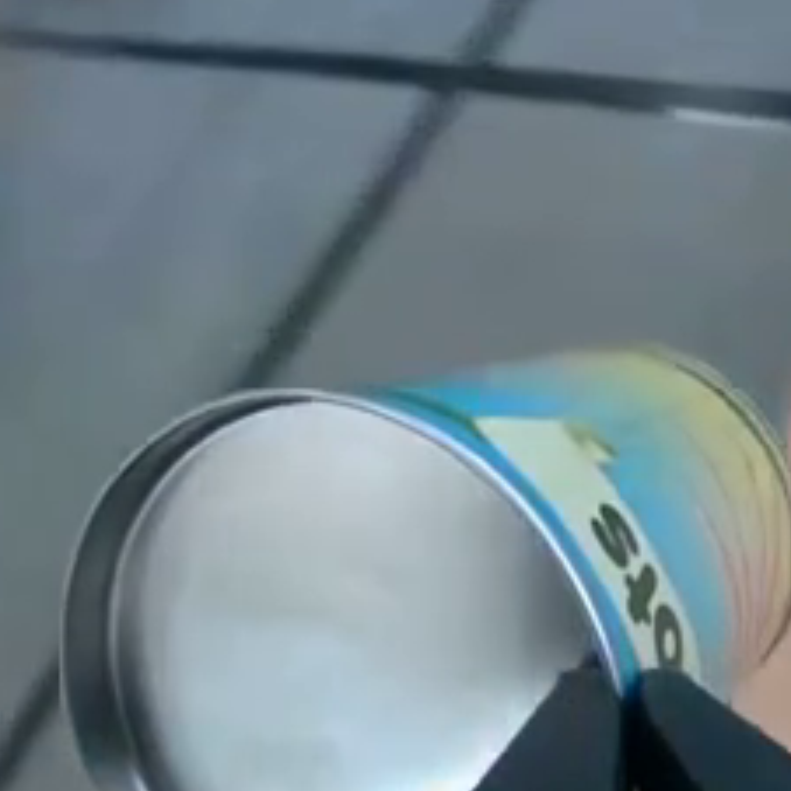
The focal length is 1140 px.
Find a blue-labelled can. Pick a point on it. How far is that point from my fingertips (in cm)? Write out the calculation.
Where the fingertips would meet: pixel (624, 724), depth ≈ 11.0 cm
Blue-labelled can: pixel (379, 551), depth ≈ 12.6 cm
Ahead = object depth − fingertip depth = 12.6 − 11.0 = 1.6 cm
Right of the fingertips ≈ -2.5 cm
Down from the fingertips ≈ -1.6 cm
Total distance = √(ahead² + right² + down²) = √(1.6² + (-2.5)² + (-1.6)²) = 3.4 cm
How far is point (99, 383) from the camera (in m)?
2.127
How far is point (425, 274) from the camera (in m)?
1.885
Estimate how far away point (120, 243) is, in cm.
232.8
